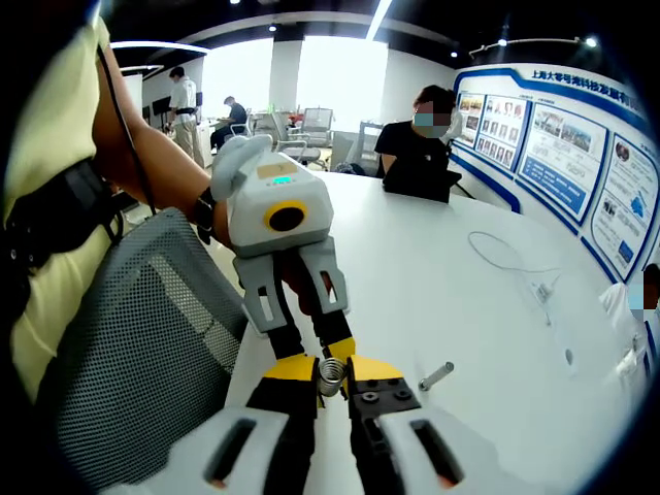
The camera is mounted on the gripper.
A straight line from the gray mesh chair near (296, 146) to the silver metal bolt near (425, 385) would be 2670 mm long.
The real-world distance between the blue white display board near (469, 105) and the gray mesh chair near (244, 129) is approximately 4147 mm.
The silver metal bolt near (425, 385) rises 59 mm from the table.
